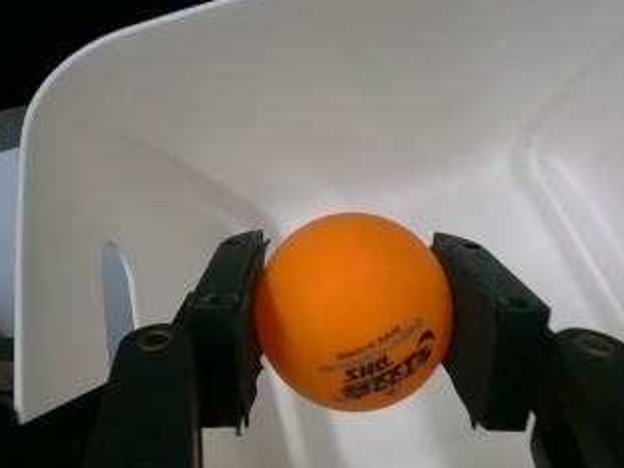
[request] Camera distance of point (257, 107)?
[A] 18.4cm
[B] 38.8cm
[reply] [A]
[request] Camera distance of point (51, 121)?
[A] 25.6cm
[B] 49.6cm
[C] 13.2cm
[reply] [C]
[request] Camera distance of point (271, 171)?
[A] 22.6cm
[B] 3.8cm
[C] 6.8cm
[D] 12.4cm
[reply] [A]
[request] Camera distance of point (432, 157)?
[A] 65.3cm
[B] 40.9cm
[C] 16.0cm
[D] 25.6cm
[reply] [D]
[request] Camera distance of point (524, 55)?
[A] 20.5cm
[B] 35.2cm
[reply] [A]
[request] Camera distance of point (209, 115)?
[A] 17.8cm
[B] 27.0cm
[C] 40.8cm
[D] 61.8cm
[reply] [A]
